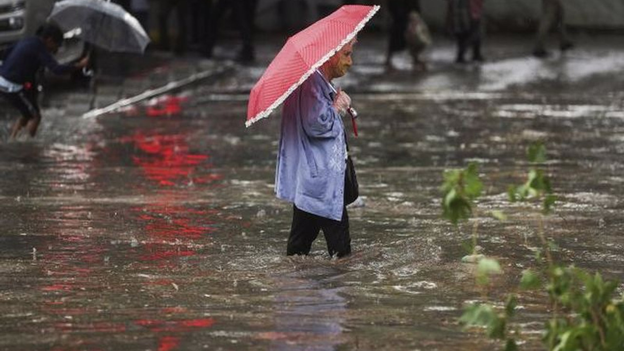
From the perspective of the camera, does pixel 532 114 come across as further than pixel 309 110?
Yes

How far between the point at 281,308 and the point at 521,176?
12535 mm

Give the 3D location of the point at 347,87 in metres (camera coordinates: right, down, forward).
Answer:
(0.54, -1.32, 51.25)

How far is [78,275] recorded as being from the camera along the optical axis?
64.8ft

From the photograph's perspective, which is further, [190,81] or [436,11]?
[436,11]

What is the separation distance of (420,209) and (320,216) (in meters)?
5.69

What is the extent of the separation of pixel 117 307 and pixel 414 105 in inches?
1117

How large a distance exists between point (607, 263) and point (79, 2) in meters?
17.3

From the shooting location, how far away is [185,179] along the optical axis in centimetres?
2963

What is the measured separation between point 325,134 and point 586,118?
22479 millimetres

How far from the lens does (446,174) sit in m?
13.8

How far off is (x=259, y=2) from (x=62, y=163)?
38.2 m

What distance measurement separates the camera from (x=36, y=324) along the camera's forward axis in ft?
55.1

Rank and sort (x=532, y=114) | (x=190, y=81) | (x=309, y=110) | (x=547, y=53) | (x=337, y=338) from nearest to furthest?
1. (x=337, y=338)
2. (x=309, y=110)
3. (x=532, y=114)
4. (x=190, y=81)
5. (x=547, y=53)

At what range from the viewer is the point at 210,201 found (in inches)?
1053

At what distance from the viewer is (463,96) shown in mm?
48645

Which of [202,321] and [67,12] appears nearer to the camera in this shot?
[202,321]

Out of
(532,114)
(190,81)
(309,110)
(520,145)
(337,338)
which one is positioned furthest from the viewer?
(190,81)

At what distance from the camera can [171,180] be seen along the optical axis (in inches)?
1162

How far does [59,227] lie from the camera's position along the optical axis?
23781 mm

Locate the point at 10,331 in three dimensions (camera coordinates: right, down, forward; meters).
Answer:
(-1.45, 0.75, 16.49)

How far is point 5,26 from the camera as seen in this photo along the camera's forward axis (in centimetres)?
4313

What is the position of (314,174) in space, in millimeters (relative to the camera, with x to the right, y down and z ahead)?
(13, -4, 19833)
